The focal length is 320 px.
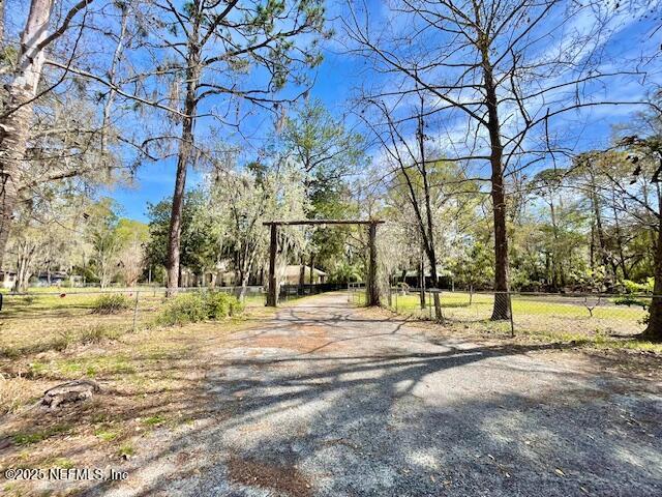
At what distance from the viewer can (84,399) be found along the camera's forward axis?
10.5ft

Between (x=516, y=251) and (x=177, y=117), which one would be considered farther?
(x=516, y=251)

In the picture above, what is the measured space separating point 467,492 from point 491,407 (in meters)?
1.49

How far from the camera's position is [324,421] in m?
2.81

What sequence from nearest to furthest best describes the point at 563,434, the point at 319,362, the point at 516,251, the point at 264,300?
the point at 563,434 < the point at 319,362 < the point at 264,300 < the point at 516,251

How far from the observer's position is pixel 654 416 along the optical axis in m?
2.95

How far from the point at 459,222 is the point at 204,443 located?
79.8ft

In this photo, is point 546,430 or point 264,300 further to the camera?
point 264,300

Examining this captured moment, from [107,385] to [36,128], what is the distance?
483 cm

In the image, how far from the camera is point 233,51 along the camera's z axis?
5332 mm

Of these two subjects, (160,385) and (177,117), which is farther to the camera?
(177,117)

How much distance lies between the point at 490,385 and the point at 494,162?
6703mm

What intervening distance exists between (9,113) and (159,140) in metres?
2.07

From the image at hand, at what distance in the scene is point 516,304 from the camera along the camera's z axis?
1548cm

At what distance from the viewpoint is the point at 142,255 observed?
34312mm

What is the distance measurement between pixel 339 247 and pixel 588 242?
19814 millimetres

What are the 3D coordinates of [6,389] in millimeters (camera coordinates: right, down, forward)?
(-3135, 1365, 3131)

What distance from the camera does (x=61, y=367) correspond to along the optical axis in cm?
423

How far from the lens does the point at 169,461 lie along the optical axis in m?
2.17

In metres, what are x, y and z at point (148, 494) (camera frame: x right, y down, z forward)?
(-1.03, 1.39, 1.83)

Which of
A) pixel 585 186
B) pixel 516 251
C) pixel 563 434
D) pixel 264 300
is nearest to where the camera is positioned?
pixel 563 434

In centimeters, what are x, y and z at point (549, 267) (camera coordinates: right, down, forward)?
(1923, 168, 2847)

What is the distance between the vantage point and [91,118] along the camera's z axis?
4.98 meters
